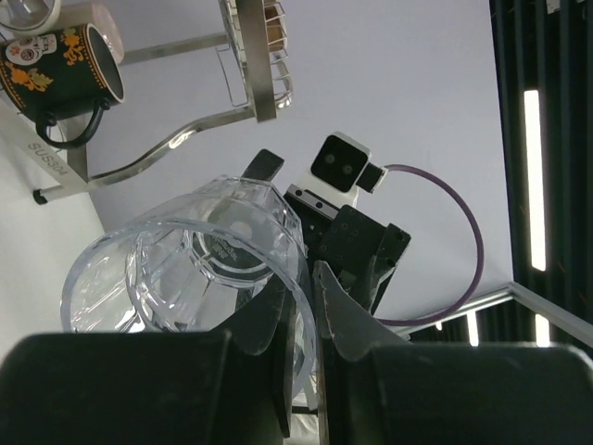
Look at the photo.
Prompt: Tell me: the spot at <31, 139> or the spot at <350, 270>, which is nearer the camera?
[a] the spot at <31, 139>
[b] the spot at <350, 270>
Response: [b]

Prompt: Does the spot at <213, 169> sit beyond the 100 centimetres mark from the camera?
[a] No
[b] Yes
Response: [a]

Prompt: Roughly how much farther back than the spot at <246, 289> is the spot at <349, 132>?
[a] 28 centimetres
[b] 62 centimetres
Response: [b]

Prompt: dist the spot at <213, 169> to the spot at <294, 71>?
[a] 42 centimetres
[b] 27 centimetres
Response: [b]

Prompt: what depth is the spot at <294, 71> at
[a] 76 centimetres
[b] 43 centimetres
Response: [a]

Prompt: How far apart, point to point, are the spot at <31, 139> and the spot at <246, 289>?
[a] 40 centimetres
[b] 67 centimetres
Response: [a]

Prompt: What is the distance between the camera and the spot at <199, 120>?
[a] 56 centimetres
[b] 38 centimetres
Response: [a]

